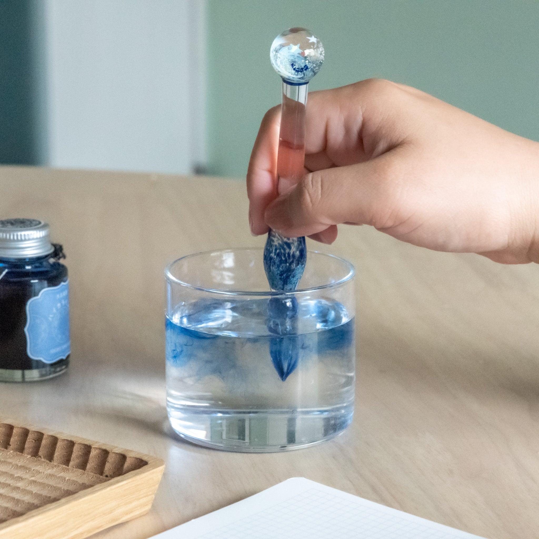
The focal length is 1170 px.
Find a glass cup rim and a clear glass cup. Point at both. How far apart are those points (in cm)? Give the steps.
Glass cup rim: pixel (255, 292), depth ~ 42.5 cm
Clear glass cup: pixel (259, 352), depth ~ 43.1 cm
Gap across the image ~ 2.2 cm
Depth gap = 43.1 - 42.5 = 0.6 cm
Total distance = sqrt(gap across the image**2 + depth gap**2) = sqrt(2.2**2 + 0.6**2) = 2.3 cm
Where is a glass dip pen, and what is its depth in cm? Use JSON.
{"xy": [290, 167], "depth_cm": 45.6}
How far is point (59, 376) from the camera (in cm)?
51.2
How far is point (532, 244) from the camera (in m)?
0.50
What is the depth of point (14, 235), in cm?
48.0
